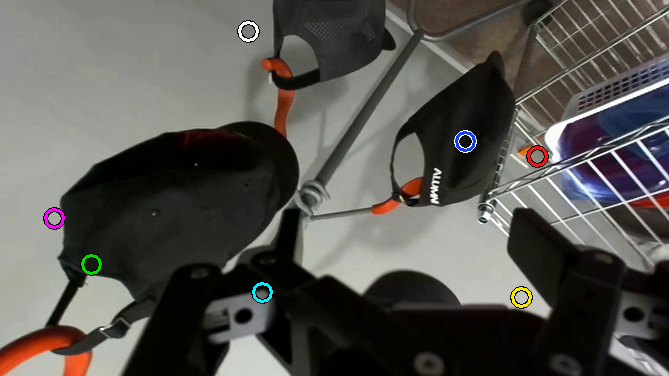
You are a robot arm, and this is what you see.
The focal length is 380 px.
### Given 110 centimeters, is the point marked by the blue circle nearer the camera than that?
yes

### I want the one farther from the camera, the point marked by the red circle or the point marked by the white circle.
the point marked by the red circle

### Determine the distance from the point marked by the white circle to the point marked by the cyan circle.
110.9 centimeters

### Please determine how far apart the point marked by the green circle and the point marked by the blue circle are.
39.3 centimeters

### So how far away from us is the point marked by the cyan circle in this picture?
10.9 centimeters

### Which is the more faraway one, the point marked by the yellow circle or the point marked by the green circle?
the point marked by the yellow circle

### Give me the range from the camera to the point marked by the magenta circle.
67.9 centimeters

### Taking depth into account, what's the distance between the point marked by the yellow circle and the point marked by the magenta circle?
109.5 centimeters

